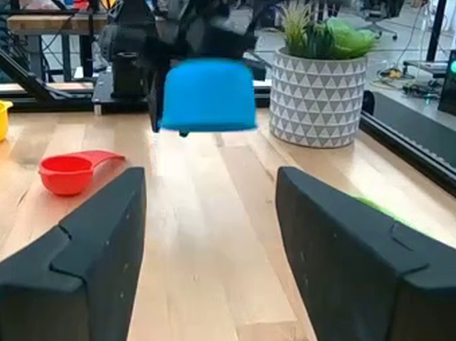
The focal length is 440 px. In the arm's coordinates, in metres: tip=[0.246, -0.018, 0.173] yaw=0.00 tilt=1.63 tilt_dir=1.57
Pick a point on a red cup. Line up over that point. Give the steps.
Red cup: pixel (66, 169)
Going straight down, the gripper lands: below the picture
Offset right in the picture ≈ -0.139 m
Offset up in the picture ≈ 0.360 m
Picture right, in the arm's axes = (cos(yaw), sin(yaw)) = (cos(0.00), sin(0.00)) = (1.000, 0.000)
Picture up, in the arm's axes = (-sin(yaw), cos(yaw)) = (0.000, 1.000)
Move = offset right × picture right + offset up × picture up = -0.139 × (1.000, 0.000) + 0.360 × (0.000, 1.000) = (-0.139, 0.360) m
New position = tip + move = (0.246, -0.018) + (-0.139, 0.360) = (0.107, 0.342) m
Length of the move = √((-0.139)² + 0.360²) = 0.386 m
Lined up already (within 0.02 m)? 0.386 ≥ 0.02, so no
